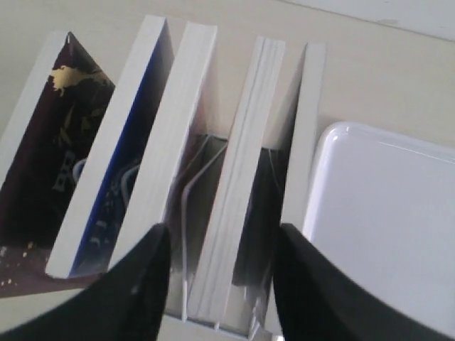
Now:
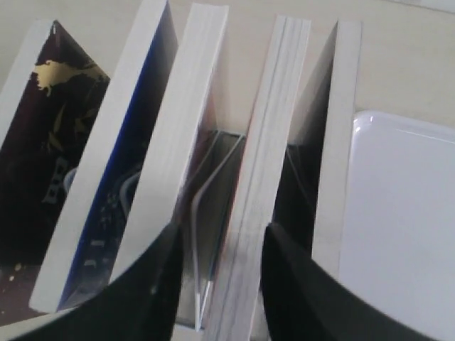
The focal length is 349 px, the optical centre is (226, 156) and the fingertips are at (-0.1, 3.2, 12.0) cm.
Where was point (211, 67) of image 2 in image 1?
[201, 78]
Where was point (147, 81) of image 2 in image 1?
[147, 88]
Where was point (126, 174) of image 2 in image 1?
[127, 166]
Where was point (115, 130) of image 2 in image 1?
[118, 132]
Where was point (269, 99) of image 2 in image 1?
[248, 107]
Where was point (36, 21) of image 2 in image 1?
[52, 32]
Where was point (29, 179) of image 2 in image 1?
[42, 168]
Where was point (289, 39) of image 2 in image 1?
[267, 57]
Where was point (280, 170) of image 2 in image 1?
[254, 173]
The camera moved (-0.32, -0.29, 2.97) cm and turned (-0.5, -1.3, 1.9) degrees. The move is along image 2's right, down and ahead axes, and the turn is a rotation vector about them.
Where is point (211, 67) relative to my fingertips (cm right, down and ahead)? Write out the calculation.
Same point in image 1: (201, 78)
Lens distortion: small
Corrected for the turn = (201, 78) rotated by (0.5, 1.3, -1.9) degrees = (206, 76)
Disparity in y = 76 - 67 = 9 px, too small to triangulate
Depth by eye ≈ 15.4 cm
Right of the camera = (x - centre x) · depth / focal length = (211 - 226) · 15.4 / 349 = -0.7 cm
Down from the camera = (y - centre y) · depth / focal length = (67 - 156) · 15.4 / 349 = -3.9 cm
Offset = (right, down, depth) - fingertips = (-0.7, -3.9, 15.4) - (-0.1, 3.2, 12.0) = (-0.6, -7.1, 3.4) cm
If I closed now, would that point be between the fingertips? no
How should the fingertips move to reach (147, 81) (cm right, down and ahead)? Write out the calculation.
Same point in image 1: (147, 88)
Lens distortion: small
Corrected for the turn = (147, 88) rotated by (0.5, 1.3, -1.9) degrees = (153, 88)
Disparity in y = 88 - 81 = 7 px, too small to triangulate
Depth by eye ≈ 17.0 cm
Right of the camera = (x - centre x) · depth / focal length = (147 - 226) · 17.0 / 349 = -3.8 cm
Down from the camera = (y - centre y) · depth / focal length = (81 - 156) · 17.0 / 349 = -3.7 cm
Offset = (right, down, depth) - fingertips = (-3.8, -3.7, 17.0) - (-0.1, 3.2, 12.0) = (-3.7, -6.9, 5.0) cm
If I closed now, would that point be between the fingertips? no
